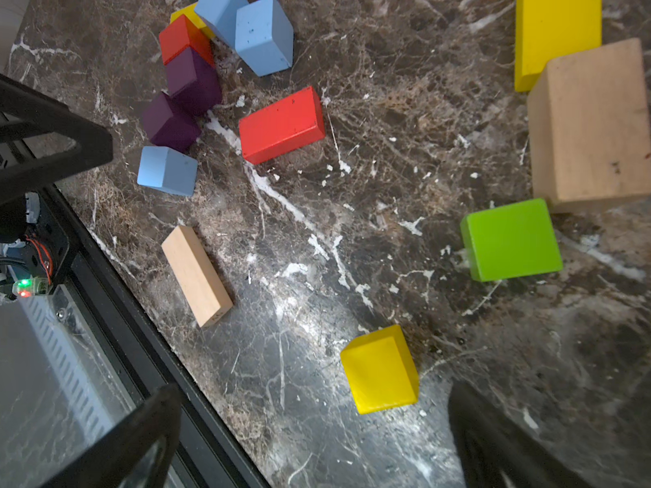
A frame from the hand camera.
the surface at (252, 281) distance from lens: 202 mm
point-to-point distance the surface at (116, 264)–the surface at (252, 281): 161 mm
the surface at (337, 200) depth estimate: 183 mm
